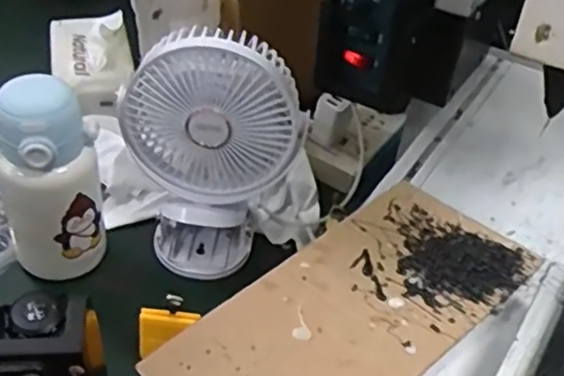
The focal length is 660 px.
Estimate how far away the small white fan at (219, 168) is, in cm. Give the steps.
Opposite edges: (213, 29), (213, 280)
Physical size ≈ 22.0 cm
Size in pixels = 280 - 29 = 251 px
Depth = focal length × physical size / size in pixels = 660 × 22.0 / 251 = 57.8 cm
